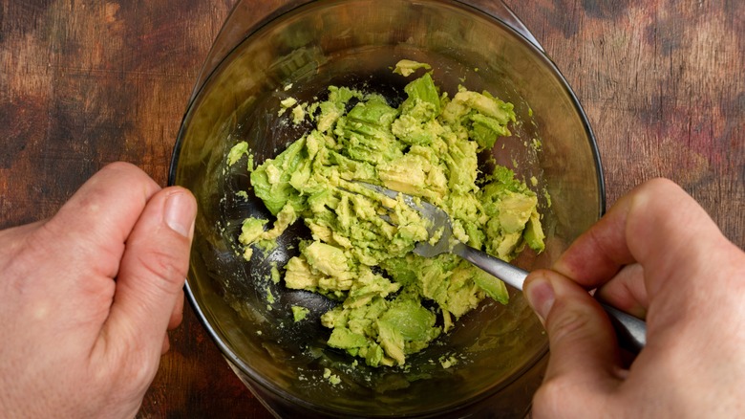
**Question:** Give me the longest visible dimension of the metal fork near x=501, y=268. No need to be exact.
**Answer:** 19 cm.

